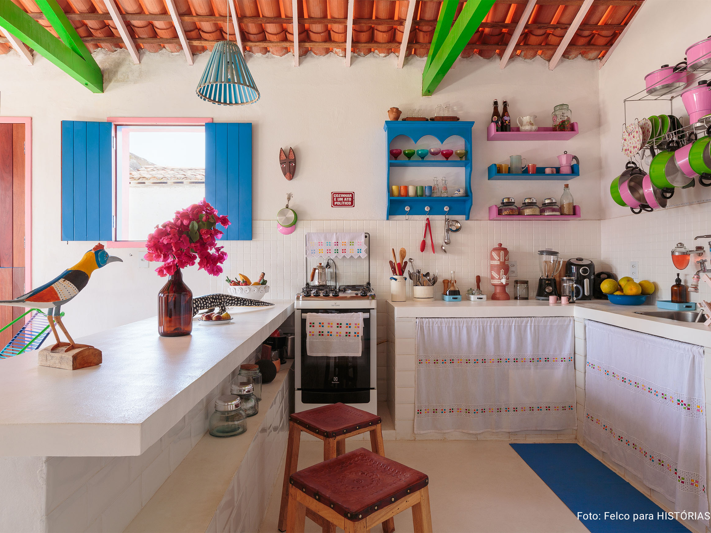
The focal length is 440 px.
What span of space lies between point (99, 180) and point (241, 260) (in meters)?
1.38

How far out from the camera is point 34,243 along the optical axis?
3858mm

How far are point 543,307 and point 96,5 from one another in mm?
4033

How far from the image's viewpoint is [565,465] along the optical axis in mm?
2727

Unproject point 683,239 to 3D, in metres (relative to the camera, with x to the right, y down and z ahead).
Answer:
(2.16, -0.18, 2.83)

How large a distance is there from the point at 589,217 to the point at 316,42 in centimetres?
283

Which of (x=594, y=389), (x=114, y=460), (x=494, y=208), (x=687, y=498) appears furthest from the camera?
(x=494, y=208)

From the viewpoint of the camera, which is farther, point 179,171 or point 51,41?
point 179,171

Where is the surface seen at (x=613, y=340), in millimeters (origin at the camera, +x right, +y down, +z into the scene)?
(1544, 443, 2594)

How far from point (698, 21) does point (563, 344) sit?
2242 mm

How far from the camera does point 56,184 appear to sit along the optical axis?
3881 millimetres

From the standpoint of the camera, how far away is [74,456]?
39.8 inches

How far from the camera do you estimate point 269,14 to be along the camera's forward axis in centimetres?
350

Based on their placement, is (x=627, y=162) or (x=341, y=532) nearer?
(x=341, y=532)

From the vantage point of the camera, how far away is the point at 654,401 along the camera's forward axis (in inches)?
87.6

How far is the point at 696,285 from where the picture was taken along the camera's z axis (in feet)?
8.91

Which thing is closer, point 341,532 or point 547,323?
point 341,532

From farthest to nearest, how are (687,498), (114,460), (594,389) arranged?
(594,389) → (687,498) → (114,460)

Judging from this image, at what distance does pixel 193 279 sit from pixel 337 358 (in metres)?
1.52

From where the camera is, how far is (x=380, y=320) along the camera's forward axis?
3.85m

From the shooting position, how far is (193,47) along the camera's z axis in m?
3.85

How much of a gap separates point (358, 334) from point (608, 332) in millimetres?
1616

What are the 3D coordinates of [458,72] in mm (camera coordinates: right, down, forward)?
(918, -1716, 3888)
